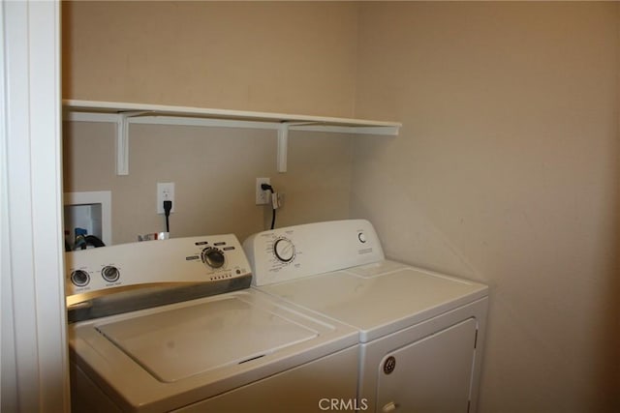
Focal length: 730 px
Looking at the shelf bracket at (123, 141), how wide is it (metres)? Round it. 0.04 metres
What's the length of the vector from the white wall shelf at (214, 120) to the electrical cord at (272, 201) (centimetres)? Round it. 45 centimetres
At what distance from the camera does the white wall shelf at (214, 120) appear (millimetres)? 2941 millimetres
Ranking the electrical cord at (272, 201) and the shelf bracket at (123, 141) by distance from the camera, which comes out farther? the electrical cord
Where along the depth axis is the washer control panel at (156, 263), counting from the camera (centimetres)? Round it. 253 centimetres
